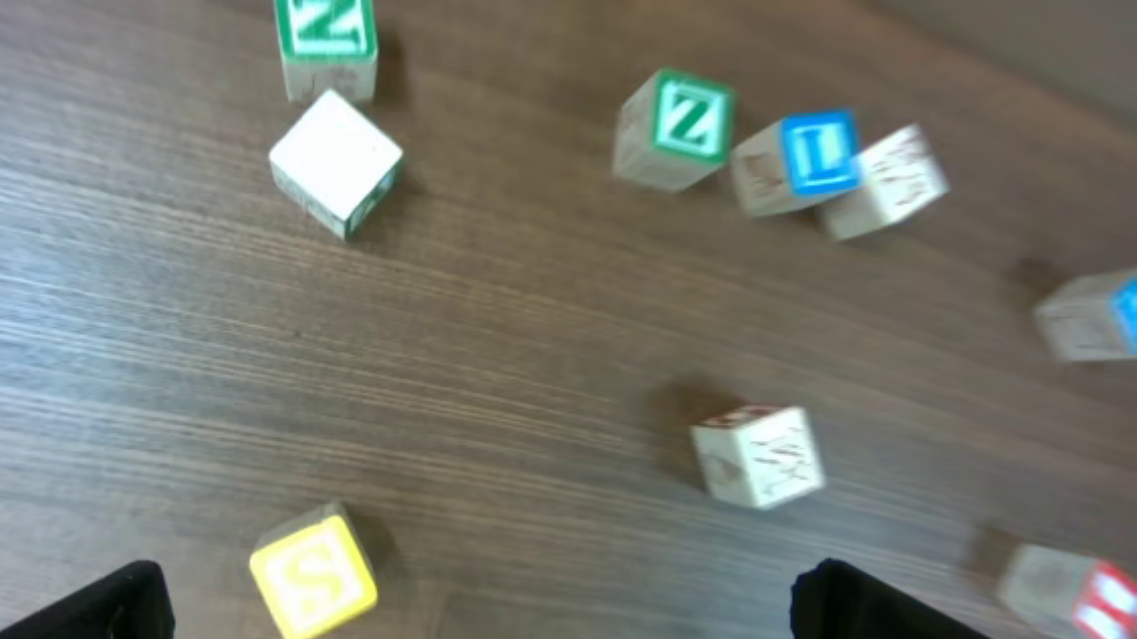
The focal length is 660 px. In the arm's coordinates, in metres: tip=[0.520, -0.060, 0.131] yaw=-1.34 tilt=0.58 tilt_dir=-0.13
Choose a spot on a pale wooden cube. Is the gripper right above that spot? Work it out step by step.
Pale wooden cube: pixel (759, 454)
Spot straight below the gripper: (400, 490)
Offset right in the image ≈ 0.122 m
Offset up in the image ≈ 0.015 m
Image right, in the arm's axes = (cos(yaw), sin(yaw)) = (cos(-1.34), sin(-1.34)) = (0.229, -0.973)
Image up, in the arm's axes = (-sin(yaw), cos(yaw)) = (0.973, 0.229)
Move = offset right × image right + offset up × image up = 0.122 × (0.229, -0.973) + 0.015 × (0.973, 0.229) = (0.043, -0.115) m
Target = tip + move = (0.520, -0.060) + (0.043, -0.115) = (0.563, -0.175) m
Length of the move = √(0.043² + (-0.115)²) = 0.123 m
Lined up (within 0.02 m)? 0.123 ≥ 0.02, so no
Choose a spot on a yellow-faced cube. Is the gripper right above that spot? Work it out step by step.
Yellow-faced cube: pixel (311, 567)
Spot straight below the gripper: (400, 490)
Offset right in the image ≈ -0.029 m
Offset up in the image ≈ -0.019 m
Image right, in the arm's axes = (cos(yaw), sin(yaw)) = (cos(-1.34), sin(-1.34)) = (0.229, -0.973)
Image up, in the arm's axes = (-sin(yaw), cos(yaw)) = (0.973, 0.229)
Move = offset right × image right + offset up × image up = -0.029 × (0.229, -0.973) + (-0.019) × (0.973, 0.229) = (-0.025, 0.024) m
Target = tip + move = (0.520, -0.060) + (-0.025, 0.024) = (0.495, -0.036) m
Length of the move = √((-0.025)² + 0.024²) = 0.035 m
Lined up (within 0.02 m)? 0.035 ≥ 0.02, so no
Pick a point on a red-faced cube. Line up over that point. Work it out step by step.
Red-faced cube: pixel (1067, 591)
Spot straight below the gripper: (400, 490)
Offset right in the image ≈ 0.268 m
Offset up in the image ≈ -0.043 m
Image right, in the arm's axes = (cos(yaw), sin(yaw)) = (cos(-1.34), sin(-1.34)) = (0.229, -0.973)
Image up, in the arm's axes = (-sin(yaw), cos(yaw)) = (0.973, 0.229)
Move = offset right × image right + offset up × image up = 0.268 × (0.229, -0.973) + (-0.043) × (0.973, 0.229) = (0.020, -0.271) m
Target = tip + move = (0.520, -0.060) + (0.020, -0.271) = (0.540, -0.331) m
Length of the move = √(0.020² + (-0.271)²) = 0.272 m
Lined up before the move (within 0.02 m)? 0.272 ≥ 0.02, so no
